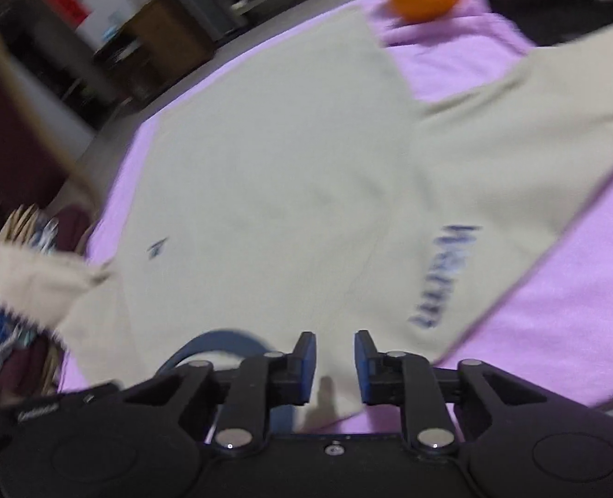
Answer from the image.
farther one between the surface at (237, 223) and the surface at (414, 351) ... The surface at (237, 223).
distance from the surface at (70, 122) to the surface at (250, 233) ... 385.4 cm.
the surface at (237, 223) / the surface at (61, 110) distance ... 388.6 cm.
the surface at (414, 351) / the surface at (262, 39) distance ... 201.0 cm.
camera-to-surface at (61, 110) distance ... 279.3 cm.
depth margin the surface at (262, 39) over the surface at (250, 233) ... 142.1 cm.
